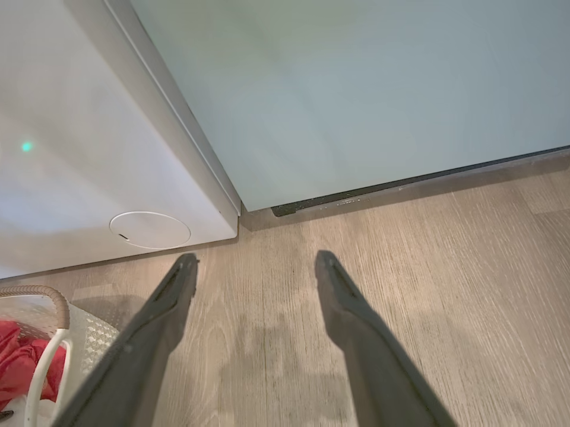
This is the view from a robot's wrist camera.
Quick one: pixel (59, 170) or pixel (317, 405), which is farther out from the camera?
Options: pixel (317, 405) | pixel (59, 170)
pixel (317, 405)
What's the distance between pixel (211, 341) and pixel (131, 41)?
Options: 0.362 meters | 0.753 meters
0.362 meters
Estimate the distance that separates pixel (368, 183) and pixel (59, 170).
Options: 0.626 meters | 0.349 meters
0.349 meters
